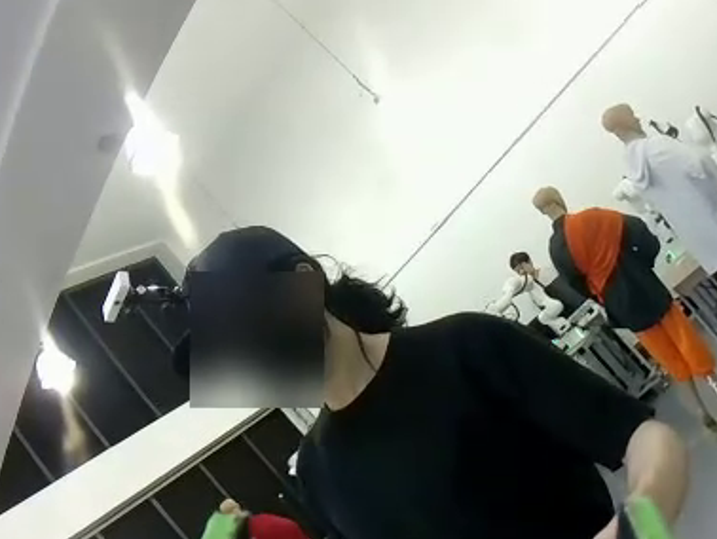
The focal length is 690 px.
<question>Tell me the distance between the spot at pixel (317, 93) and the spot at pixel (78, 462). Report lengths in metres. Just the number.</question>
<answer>4.05</answer>
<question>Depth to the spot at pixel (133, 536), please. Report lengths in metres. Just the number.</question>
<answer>6.81</answer>
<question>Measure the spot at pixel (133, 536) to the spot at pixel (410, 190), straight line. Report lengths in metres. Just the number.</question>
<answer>4.71</answer>
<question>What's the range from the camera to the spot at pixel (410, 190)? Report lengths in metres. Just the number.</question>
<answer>6.05</answer>
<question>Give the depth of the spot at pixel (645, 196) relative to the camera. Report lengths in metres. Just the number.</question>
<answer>2.87</answer>
